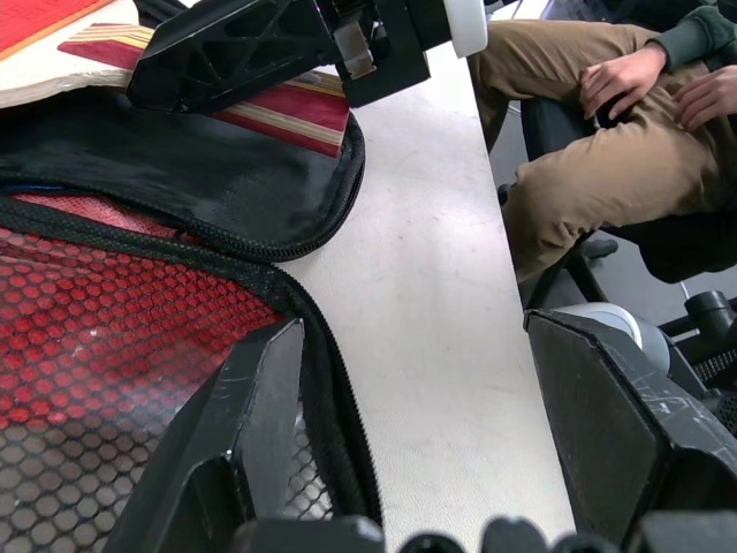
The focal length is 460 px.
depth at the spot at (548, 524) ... 157 mm
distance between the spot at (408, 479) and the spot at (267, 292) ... 77 mm
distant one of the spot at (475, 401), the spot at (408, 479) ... The spot at (475, 401)
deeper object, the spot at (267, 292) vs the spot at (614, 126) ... The spot at (614, 126)
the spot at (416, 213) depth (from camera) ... 219 mm
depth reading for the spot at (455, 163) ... 251 mm
